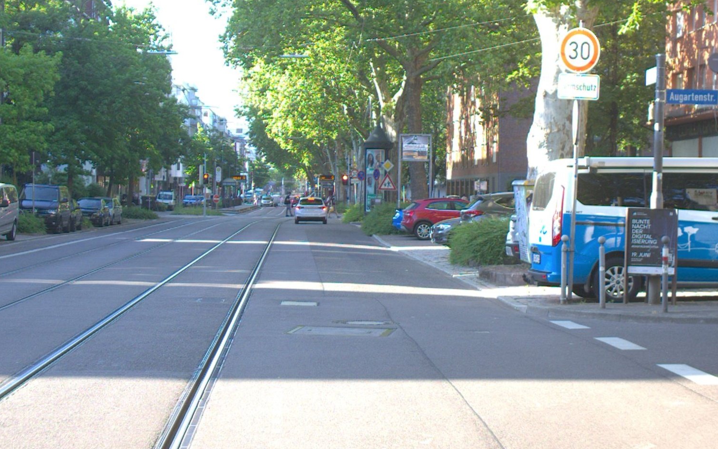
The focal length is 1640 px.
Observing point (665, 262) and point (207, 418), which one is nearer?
point (207, 418)

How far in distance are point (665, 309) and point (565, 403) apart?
380 inches

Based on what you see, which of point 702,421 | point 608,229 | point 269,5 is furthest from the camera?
point 269,5

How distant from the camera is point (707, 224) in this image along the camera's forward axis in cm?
2317

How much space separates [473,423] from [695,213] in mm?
13160

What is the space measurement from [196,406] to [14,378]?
210 centimetres

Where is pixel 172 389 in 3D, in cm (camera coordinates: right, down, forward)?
(-144, 127, 1264)

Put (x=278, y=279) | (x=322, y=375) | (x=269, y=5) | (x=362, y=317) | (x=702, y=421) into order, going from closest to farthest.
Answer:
(x=702, y=421) → (x=322, y=375) → (x=362, y=317) → (x=278, y=279) → (x=269, y=5)

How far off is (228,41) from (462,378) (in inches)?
2394

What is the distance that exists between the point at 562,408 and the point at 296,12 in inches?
2054

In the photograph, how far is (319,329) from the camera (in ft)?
60.6

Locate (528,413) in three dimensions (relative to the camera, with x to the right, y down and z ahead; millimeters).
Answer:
(1157, 1281, 11252)

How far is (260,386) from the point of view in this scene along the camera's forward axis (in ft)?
42.1

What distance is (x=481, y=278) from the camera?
31.1 metres

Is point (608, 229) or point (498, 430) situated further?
point (608, 229)

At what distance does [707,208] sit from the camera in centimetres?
2314

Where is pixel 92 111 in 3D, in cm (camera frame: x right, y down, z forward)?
(-1257, -530, 7716)

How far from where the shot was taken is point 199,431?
10.6m

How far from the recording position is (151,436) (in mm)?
10169

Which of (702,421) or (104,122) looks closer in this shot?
(702,421)

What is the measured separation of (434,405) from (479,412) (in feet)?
1.56

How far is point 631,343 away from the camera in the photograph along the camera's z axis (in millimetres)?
16800

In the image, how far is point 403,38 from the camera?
2992 inches
